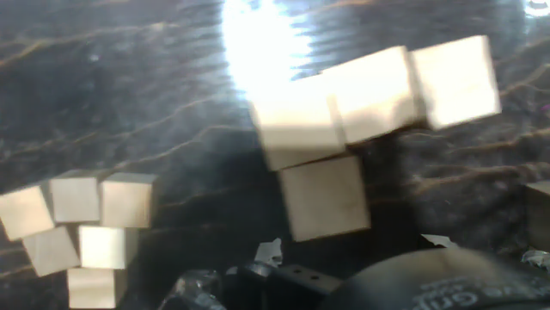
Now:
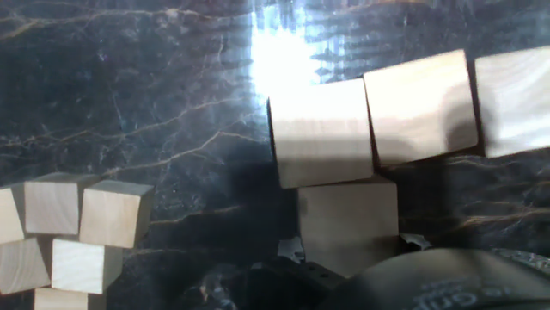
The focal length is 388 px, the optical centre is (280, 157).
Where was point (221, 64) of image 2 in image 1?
[205, 67]
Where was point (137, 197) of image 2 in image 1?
[149, 185]
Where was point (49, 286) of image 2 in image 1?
[79, 266]
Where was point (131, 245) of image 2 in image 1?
[147, 226]
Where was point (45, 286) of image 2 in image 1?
[75, 266]
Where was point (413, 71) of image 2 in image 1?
[365, 65]
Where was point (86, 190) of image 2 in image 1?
[104, 182]
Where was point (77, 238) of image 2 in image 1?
[100, 224]
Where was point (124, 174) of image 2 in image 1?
[131, 167]
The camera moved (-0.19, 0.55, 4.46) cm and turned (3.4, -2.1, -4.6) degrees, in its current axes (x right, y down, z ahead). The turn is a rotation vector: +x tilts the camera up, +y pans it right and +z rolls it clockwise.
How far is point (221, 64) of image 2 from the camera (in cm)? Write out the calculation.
In image 1: (205, 67)
Lens distortion: small
Corrected for the turn = (205, 67) rotated by (-3.4, 2.1, 4.6) degrees = (227, 86)
Shift in y = 86 - 64 = 22 px
Pixels from centre = 86 - 157 = -71 px
Depth = (focal length · move down - pixels from centre · move ahead) / shift = (388 · 0.55 - (-71) · 4.46) / 22 = (213.4 - (-316.66)) / 22 = 530.06 / 22 = 24.1 cm
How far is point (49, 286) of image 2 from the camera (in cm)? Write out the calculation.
In image 1: (79, 266)
Lens distortion: small
Corrected for the turn = (79, 266) rotated by (-3.4, 2.1, 4.6) degrees = (84, 273)
Shift in x = 84 - 49 = 35 px
Pixels from centre = 84 - 280 = -196 px
Depth = (focal length · move right - pixels from centre · move ahead) / shift = (388 · (-0.19) - (-196) · 4.46) / 35 = (-73.72 - (-874.16)) / 35 = 800.44 / 35 = 22.9 cm
